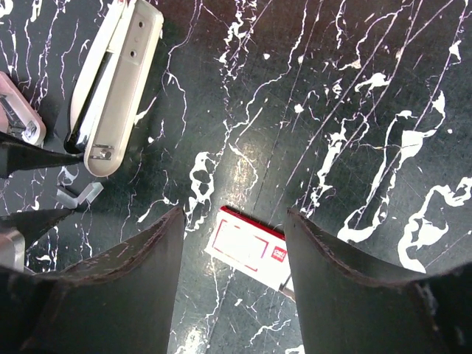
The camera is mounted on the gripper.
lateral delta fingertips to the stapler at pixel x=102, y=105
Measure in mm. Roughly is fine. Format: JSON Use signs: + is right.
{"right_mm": -111}
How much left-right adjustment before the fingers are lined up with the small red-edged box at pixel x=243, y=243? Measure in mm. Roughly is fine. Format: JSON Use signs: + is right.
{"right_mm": 6}
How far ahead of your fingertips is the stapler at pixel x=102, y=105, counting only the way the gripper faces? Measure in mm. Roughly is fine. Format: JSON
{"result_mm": 120}
